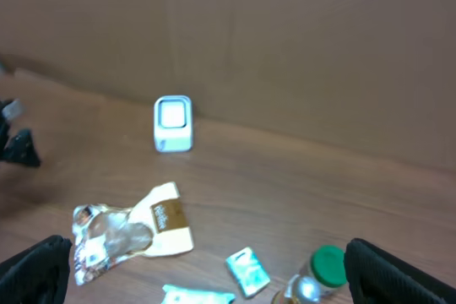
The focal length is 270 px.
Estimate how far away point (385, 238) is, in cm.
57.2
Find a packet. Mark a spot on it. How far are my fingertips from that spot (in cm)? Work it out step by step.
Where the fingertips would meet: at (213, 251), depth: about 9.5 cm
Packet: at (119, 233), depth: about 53.8 cm
Ahead = object depth - fingertip depth = 53.8 - 9.5 = 44.3 cm
Right of the fingertips: about -18.5 cm
Down from the fingertips: about 12.8 cm
Straight-line distance = sqrt(ahead^2 + right^2 + down^2) = sqrt(44.3^2 + (-18.5)^2 + 12.8^2) = 49.7 cm
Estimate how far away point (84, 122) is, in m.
0.784
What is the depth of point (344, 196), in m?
0.637
